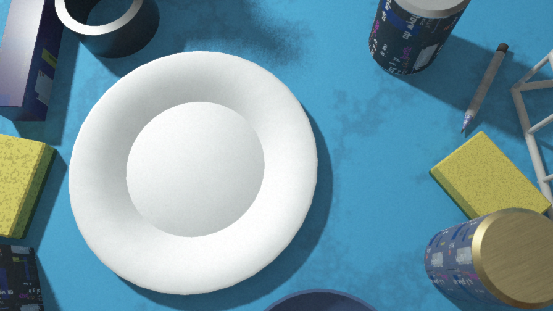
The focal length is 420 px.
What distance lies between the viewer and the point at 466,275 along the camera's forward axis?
0.977 feet

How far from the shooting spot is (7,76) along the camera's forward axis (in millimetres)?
430

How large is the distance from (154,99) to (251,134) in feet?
0.36

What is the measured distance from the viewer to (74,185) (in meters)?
0.42

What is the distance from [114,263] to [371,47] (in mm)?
335

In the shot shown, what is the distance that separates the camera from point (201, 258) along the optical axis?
1.304 feet

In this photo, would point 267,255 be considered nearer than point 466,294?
No

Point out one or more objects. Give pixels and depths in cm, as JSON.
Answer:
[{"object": "pen", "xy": [484, 85], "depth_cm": 43.2}, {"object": "sponge", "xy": [486, 180], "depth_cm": 38.7}, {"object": "plate", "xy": [192, 173], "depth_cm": 42.9}, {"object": "can", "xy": [495, 260], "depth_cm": 27.8}]

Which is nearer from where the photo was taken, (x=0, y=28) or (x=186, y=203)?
(x=186, y=203)

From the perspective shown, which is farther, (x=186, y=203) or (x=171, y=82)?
(x=171, y=82)

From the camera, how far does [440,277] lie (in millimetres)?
356

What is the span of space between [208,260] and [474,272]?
22.7 centimetres

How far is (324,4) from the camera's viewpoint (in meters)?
0.48

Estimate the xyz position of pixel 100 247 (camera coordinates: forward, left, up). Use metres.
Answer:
(0.400, 0.166, -0.087)

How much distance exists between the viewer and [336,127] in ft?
1.44

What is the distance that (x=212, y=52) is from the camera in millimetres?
450

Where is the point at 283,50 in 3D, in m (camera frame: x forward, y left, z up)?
(0.467, -0.008, 0.116)

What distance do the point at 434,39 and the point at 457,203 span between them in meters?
0.15
